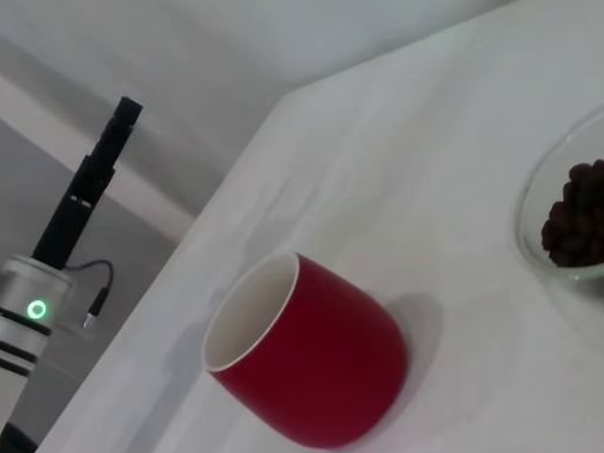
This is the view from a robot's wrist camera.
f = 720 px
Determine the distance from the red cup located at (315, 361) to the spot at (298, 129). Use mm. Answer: About 470mm.
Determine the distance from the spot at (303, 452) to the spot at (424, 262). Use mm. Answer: About 128mm.
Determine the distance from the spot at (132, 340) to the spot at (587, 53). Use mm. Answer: About 543mm.
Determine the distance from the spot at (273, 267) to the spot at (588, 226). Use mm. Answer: About 179mm.
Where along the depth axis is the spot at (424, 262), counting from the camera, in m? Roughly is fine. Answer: About 0.42m.
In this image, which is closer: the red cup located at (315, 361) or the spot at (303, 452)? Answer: The red cup located at (315, 361).
